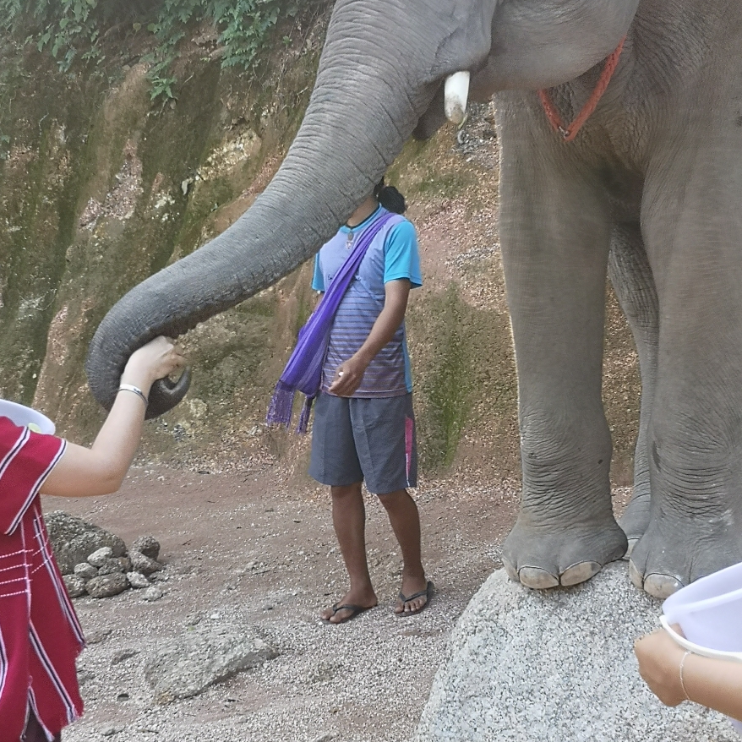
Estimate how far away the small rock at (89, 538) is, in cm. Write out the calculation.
Edges: (56, 561), (123, 540)
Physical span ≈ 33.3 cm
Span in pixels = sqrt((123 - 56)^2 + (561 - 540)^2) = 70 px
Focal length ≈ 1490 px
Depth = focal length * physical span / span in pixels = 1490 * 33.3 / 70 = 708.8 cm
